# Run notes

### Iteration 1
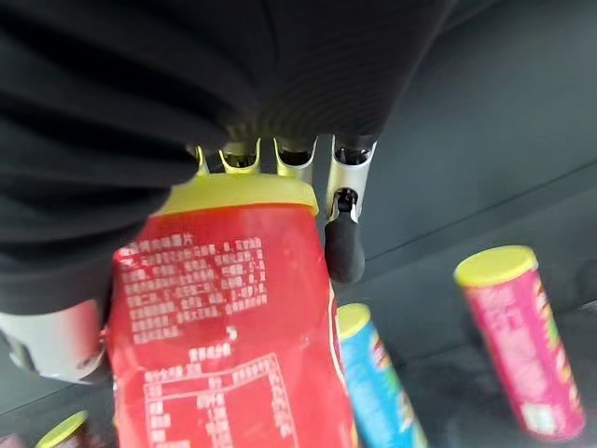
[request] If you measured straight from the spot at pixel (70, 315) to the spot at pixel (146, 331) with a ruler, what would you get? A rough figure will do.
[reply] 2 centimeters

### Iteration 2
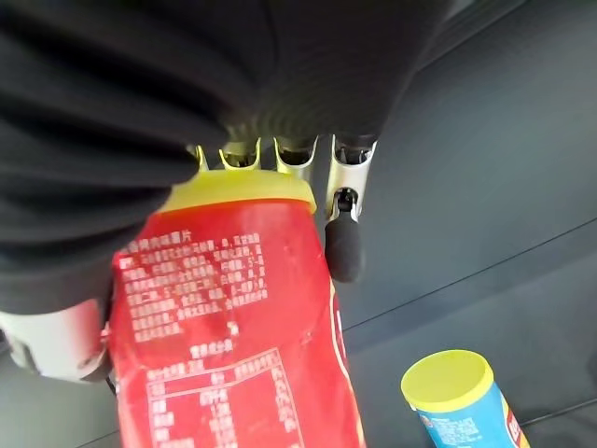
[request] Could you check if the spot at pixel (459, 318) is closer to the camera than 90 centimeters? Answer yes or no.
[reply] yes
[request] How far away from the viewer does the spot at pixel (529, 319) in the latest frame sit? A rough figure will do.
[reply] 37 centimeters
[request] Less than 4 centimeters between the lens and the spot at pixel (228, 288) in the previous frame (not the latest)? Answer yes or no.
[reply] no
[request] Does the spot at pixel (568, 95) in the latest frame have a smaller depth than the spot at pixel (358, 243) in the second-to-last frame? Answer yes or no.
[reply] no
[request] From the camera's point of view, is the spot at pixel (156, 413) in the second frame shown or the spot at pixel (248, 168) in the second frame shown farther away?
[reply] the spot at pixel (248, 168) in the second frame shown
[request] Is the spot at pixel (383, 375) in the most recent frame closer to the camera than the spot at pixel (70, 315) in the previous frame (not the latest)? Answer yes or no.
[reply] no
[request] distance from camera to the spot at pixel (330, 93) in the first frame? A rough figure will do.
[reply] 7 centimeters
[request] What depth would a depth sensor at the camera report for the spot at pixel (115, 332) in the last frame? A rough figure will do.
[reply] 9 centimeters
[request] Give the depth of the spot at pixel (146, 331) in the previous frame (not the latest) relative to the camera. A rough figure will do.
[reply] 8 centimeters
